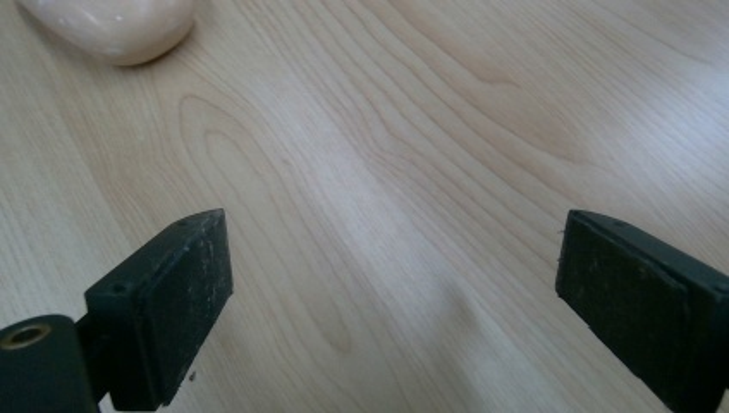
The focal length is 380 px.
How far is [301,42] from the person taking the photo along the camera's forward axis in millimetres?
177

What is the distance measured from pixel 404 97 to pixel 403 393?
0.119m

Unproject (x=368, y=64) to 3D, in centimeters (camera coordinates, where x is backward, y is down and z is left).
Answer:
(-17.4, -6.6, -0.2)

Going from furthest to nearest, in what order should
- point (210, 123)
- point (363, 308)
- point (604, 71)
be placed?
1. point (604, 71)
2. point (210, 123)
3. point (363, 308)

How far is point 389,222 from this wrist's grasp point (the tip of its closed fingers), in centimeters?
3.2

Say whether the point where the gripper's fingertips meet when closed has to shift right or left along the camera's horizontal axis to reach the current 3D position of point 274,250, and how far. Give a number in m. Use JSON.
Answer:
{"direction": "left", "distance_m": 0.042}

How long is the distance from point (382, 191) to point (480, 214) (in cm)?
4.0

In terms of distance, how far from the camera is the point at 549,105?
170 millimetres

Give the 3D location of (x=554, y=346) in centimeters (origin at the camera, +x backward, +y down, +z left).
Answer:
(-13.0, 4.9, -6.7)

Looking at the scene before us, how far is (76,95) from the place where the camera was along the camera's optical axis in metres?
0.159

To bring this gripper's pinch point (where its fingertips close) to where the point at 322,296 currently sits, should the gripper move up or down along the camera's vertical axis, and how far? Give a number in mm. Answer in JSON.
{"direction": "down", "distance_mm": 26}

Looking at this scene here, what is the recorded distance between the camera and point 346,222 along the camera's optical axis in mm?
143

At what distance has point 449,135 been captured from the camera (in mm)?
161

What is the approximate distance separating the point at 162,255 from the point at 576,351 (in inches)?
5.26

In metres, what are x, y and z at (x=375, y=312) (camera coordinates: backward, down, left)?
(-0.131, 0.037, -0.004)

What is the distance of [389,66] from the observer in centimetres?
17.4

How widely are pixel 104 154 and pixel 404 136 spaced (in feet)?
0.402

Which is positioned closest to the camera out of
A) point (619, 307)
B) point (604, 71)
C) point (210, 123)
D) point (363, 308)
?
point (619, 307)

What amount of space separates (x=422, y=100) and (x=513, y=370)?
11.4 centimetres

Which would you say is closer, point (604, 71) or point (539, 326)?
point (539, 326)

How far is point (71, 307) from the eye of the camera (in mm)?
127

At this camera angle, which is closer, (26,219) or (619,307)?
(619,307)

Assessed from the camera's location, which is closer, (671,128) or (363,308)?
(363,308)

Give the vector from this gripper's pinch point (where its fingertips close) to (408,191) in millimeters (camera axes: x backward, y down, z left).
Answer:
(-37, -12, -9)

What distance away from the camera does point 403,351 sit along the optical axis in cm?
12.7

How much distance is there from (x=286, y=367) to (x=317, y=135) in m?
0.090

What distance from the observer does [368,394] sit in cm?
12.1
